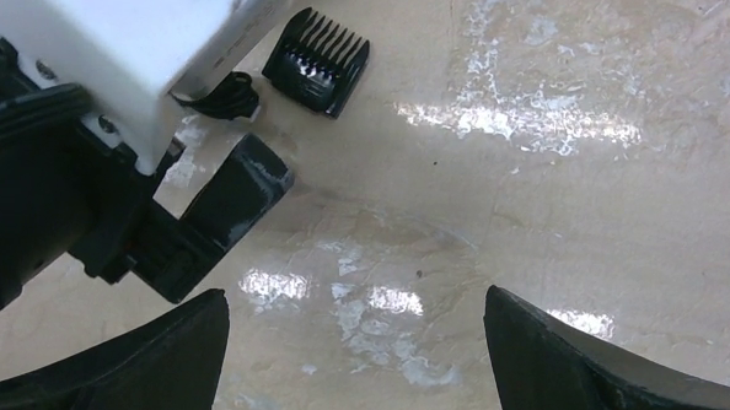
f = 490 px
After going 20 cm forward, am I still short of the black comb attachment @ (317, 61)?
No
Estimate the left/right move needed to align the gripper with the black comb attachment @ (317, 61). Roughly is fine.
Left by 2 cm
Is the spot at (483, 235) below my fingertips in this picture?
No
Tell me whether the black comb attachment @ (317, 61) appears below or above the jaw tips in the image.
Above
